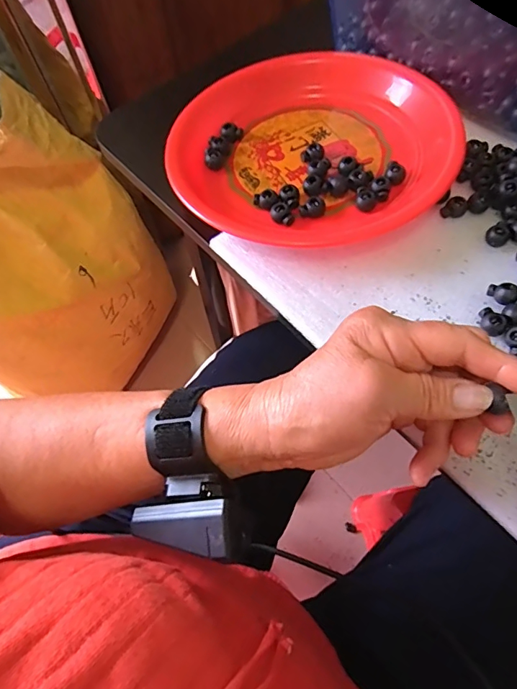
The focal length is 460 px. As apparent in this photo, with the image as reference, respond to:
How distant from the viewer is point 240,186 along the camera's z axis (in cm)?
38.0

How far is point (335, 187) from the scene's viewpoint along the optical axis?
0.349 m

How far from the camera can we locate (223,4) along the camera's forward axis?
31.77 inches

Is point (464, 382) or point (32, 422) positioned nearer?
point (464, 382)

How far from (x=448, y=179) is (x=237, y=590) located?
12.62 inches

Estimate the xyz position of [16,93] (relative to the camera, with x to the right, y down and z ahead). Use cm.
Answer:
(-32.4, -33.6, 61.2)

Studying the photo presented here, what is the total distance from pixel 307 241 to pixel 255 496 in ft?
0.841

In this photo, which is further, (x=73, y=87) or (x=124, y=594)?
(x=73, y=87)

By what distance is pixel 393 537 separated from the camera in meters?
0.473

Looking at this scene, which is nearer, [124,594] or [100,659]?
[100,659]

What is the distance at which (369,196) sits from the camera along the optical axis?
1.122 feet

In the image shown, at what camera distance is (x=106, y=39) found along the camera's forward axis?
0.783m

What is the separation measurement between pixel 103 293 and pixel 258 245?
0.606 metres

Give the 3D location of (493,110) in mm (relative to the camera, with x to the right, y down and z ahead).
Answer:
(190, -190, 371)

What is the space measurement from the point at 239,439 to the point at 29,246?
27.24 inches

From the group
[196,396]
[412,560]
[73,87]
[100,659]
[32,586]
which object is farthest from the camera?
[73,87]

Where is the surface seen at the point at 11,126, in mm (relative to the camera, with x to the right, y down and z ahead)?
(-327, -290, 607)

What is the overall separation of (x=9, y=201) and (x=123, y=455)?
664 millimetres

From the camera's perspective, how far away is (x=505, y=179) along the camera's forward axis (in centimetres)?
33.3

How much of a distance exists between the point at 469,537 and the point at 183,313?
0.911 metres

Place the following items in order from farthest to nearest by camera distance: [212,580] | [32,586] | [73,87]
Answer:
[73,87], [212,580], [32,586]

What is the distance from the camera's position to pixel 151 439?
257 millimetres

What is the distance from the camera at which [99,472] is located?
10.71 inches
